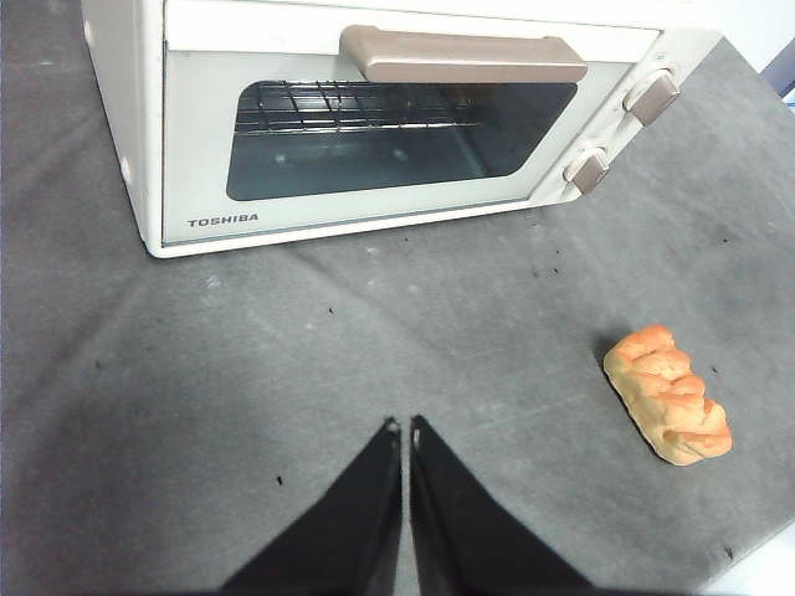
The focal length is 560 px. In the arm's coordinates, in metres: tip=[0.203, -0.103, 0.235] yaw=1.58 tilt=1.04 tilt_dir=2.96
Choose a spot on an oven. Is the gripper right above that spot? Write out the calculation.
Oven: pixel (200, 160)
Going straight down, the gripper lands at: (282, 590)
Offset right in the image ≈ -0.078 m
Offset up in the image ≈ 0.169 m
Image right, in the arm's axes = (cos(yaw), sin(yaw)) = (cos(1.58), sin(1.58)) = (-0.009, 1.000)
Image up, in the arm's axes = (-sin(yaw), cos(yaw)) = (-1.000, -0.009)
Move = offset right · image right + offset up · image up = -0.078 · (-0.009, 1.000) + 0.169 · (-1.000, -0.009) = (-0.168, -0.080) m
Goal = tip + move = (0.203, -0.103) + (-0.168, -0.080) = (0.035, -0.183) m
Length of the move = √((-0.168)² + (-0.080)²) = 0.186 m
Lined up (within 0.02 m)? 0.186 ≥ 0.02, so no
